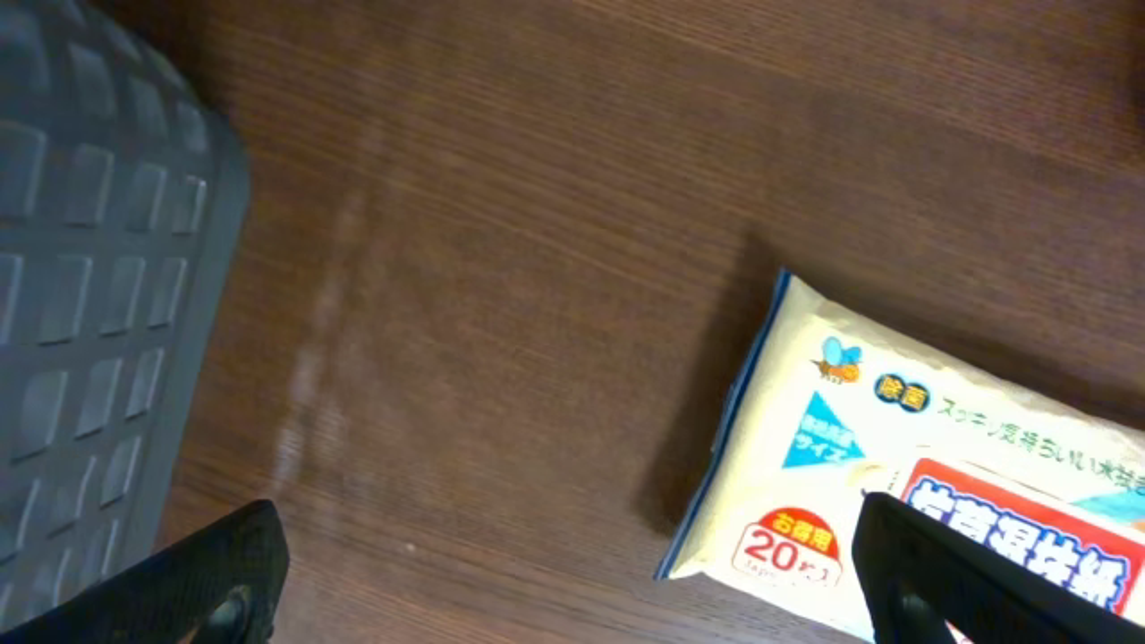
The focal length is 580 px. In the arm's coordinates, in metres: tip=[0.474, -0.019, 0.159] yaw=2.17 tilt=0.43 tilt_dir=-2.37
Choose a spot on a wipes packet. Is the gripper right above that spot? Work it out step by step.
Wipes packet: at (861, 414)
Where the gripper would land: (599, 387)
Offset right in the image ≈ 0.102 m
Offset up in the image ≈ -0.004 m
Image right, in the arm's axes = (cos(yaw), sin(yaw)) = (cos(2.17), sin(2.17)) = (-0.564, 0.826)
Image up, in the arm's axes = (-sin(yaw), cos(yaw)) = (-0.826, -0.564)
Move = offset right × image right + offset up × image up = 0.102 × (-0.564, 0.826) + (-0.004) × (-0.826, -0.564) = (-0.054, 0.087) m
New position = tip + move = (0.474, -0.019) + (-0.054, 0.087) = (0.420, 0.068) m
Length of the move = √((-0.054)² + 0.087²) = 0.102 m
Lined up (within 0.02 m)? 0.102 ≥ 0.02, so no
